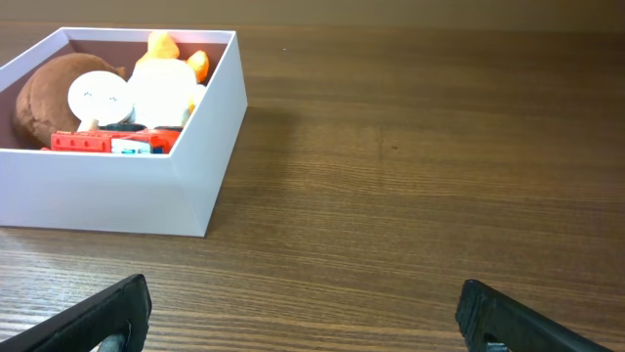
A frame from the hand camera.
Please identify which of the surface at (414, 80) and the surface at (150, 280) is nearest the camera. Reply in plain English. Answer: Checking the surface at (414, 80) against the surface at (150, 280), the one with less depth is the surface at (150, 280).
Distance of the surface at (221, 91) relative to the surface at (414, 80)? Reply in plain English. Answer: The vector from the surface at (414, 80) to the surface at (221, 91) has a length of 27.8 centimetres.
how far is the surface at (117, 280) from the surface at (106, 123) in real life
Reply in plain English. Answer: The real-world distance between the surface at (106, 123) and the surface at (117, 280) is approximately 13.4 centimetres.
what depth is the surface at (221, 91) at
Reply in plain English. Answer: In camera coordinates, the surface at (221, 91) has a depth of 28.7 centimetres.
